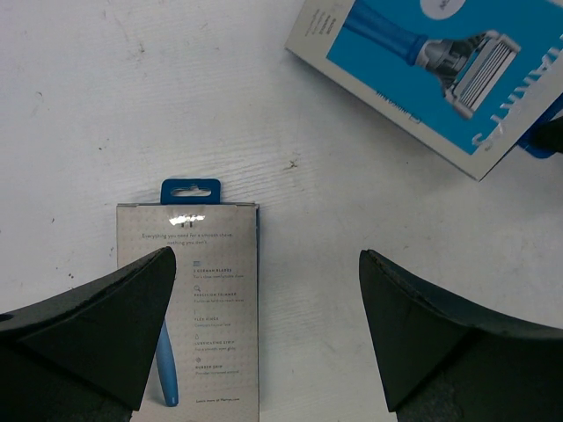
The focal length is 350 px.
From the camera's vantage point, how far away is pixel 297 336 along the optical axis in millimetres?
320

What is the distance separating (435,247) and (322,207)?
11.6cm

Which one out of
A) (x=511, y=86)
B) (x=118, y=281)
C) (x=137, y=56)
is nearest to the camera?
(x=118, y=281)

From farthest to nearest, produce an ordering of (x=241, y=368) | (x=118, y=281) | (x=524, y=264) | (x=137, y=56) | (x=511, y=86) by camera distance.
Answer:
(x=524, y=264), (x=137, y=56), (x=241, y=368), (x=511, y=86), (x=118, y=281)

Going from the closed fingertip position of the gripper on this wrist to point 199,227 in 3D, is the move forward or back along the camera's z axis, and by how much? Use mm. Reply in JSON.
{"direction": "forward", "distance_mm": 128}

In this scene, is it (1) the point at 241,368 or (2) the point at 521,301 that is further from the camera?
(2) the point at 521,301

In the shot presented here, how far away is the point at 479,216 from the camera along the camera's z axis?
33.2cm

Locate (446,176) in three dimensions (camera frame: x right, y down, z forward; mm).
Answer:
(159, -37, 329)

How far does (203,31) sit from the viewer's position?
30.9cm

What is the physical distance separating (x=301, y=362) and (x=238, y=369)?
0.067 metres

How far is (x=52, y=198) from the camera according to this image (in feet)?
0.986

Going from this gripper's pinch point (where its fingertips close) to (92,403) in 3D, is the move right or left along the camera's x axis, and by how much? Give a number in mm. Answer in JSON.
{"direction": "left", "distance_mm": 41}

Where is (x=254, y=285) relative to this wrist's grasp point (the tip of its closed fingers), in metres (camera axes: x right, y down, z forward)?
(-0.015, 0.040, 0.132)

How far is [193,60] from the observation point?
0.309m

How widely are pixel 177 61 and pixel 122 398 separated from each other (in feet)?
0.940

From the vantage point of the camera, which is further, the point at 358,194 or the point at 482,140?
the point at 358,194

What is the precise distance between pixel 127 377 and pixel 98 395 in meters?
0.017

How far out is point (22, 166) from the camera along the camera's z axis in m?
0.298

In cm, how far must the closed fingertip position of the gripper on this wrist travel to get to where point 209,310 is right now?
15.1

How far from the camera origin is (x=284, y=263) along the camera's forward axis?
0.318 metres

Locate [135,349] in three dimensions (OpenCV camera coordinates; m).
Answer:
(-0.046, 0.042, 0.108)

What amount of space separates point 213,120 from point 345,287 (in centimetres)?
19.5

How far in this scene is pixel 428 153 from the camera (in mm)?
327

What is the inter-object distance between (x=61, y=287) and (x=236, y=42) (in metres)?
0.269

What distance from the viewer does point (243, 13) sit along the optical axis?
31.2 centimetres

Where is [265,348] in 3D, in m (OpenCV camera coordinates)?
(-0.013, 0.123, 0.317)

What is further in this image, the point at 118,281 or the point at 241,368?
the point at 241,368
